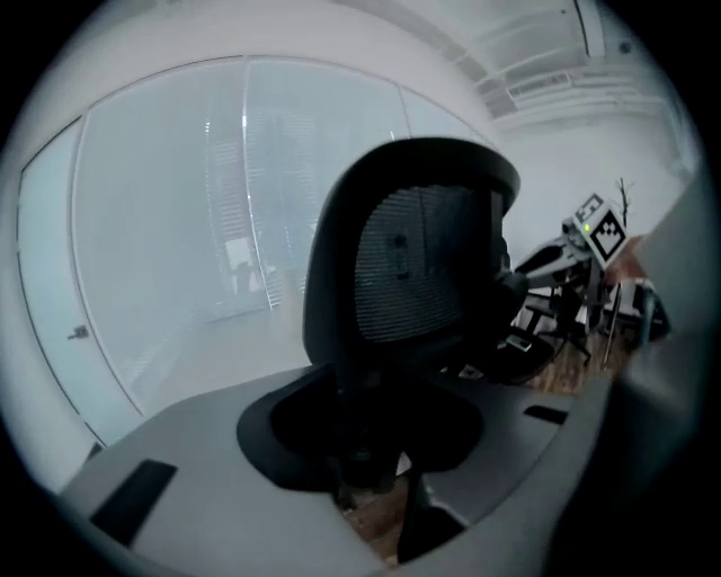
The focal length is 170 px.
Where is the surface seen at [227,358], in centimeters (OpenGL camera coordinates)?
(-49.6, -27.3, -51.0)

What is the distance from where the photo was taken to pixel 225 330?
24.40 inches

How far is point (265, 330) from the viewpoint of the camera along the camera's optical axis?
0.648 metres

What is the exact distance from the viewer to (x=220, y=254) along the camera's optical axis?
61.6 centimetres

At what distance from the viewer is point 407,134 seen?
0.969m

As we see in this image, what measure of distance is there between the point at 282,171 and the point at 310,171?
5.48 inches

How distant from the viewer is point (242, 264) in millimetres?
671

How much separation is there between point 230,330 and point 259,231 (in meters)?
0.460

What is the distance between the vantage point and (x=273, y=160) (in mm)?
643

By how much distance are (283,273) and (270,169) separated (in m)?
0.501

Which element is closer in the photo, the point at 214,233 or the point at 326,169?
the point at 214,233

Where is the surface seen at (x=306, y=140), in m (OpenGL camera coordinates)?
(-0.271, 0.747, -0.691)

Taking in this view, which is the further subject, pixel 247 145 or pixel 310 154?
pixel 310 154

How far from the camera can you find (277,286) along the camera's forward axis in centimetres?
76.5

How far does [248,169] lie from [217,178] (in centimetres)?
14.3

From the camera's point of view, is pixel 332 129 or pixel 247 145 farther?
pixel 332 129

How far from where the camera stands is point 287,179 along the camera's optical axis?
697mm

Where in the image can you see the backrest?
(417,271)
